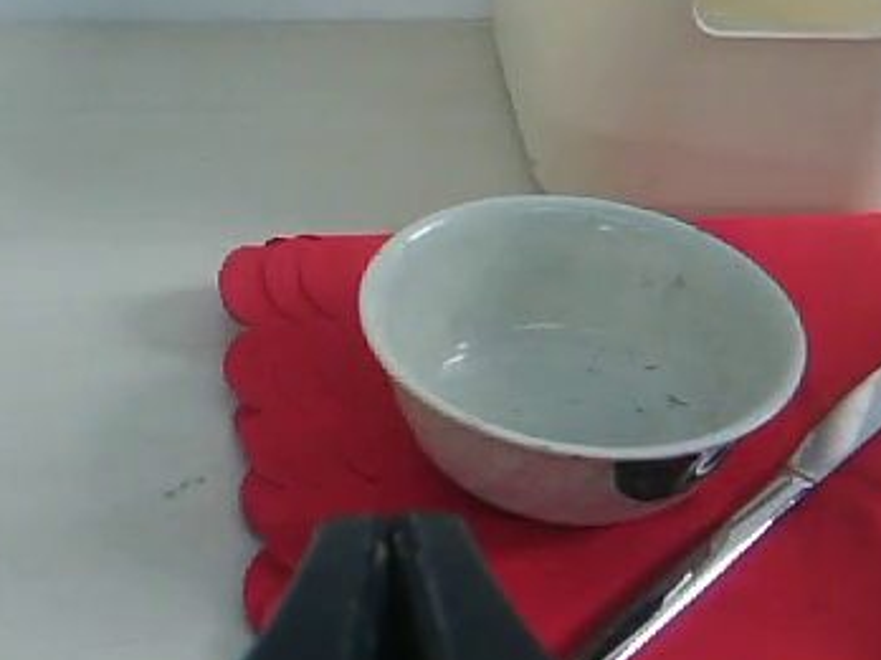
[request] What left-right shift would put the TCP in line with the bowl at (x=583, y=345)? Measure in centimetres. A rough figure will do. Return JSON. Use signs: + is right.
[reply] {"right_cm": 7}
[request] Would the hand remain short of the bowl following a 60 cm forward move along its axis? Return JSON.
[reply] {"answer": false}
